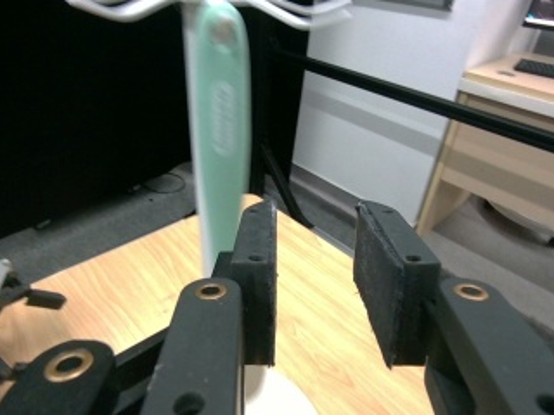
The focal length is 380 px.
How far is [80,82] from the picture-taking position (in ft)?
4.38

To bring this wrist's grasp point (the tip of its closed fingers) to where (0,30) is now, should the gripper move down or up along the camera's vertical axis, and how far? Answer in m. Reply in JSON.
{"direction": "up", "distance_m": 0.523}

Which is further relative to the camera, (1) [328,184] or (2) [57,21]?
(1) [328,184]

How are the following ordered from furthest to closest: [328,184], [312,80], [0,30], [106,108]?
[328,184] > [312,80] > [106,108] > [0,30]

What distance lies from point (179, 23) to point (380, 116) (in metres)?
0.89

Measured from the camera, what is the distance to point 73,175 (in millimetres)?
1489

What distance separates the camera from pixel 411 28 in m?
1.33

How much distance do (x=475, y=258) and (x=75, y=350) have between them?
1801 mm

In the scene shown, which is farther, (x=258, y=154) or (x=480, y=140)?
(x=258, y=154)

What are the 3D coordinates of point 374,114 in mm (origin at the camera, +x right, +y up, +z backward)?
(414, 391, -1575)

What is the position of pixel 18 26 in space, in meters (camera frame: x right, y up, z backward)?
(-0.768, 0.538, -1.126)

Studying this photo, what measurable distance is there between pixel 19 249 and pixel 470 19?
1.83 meters

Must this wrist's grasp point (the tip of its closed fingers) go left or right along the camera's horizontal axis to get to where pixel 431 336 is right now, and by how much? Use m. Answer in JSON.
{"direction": "right", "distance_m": 0.019}

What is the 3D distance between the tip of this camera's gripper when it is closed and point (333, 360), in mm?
422

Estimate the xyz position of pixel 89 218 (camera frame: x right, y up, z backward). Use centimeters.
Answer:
(-84.1, -5.0, -170.1)

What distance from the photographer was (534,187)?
126.1 centimetres

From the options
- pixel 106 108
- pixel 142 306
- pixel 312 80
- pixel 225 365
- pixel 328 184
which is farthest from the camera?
pixel 328 184

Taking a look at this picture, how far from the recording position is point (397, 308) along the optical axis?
0.247 feet

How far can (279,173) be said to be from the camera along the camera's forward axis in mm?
1586

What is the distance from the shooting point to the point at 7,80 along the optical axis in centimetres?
117.5

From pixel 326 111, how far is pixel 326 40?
0.31 metres

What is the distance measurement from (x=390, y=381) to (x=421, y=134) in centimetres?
119.1

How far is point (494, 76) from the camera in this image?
121.8cm

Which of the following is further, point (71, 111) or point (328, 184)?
point (328, 184)

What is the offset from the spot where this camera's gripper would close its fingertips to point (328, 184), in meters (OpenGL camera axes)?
(0.248, 0.125, -1.787)

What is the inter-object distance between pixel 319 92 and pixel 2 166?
4.218 ft

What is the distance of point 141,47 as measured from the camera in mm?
1430
